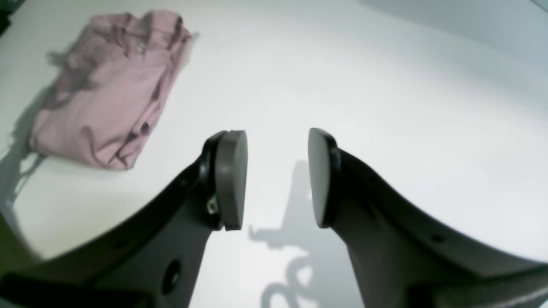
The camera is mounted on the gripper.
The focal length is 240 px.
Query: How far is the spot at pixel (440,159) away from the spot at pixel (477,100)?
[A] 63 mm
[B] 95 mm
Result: B
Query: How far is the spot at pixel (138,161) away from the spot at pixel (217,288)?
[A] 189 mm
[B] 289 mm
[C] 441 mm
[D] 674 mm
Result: A
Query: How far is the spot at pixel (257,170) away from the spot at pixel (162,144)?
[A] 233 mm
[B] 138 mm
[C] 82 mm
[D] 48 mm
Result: B
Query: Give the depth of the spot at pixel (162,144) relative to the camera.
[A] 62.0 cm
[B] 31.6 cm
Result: B
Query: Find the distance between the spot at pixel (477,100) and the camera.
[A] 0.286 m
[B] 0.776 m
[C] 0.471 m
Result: A
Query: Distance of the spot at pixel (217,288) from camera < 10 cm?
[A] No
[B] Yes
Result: A
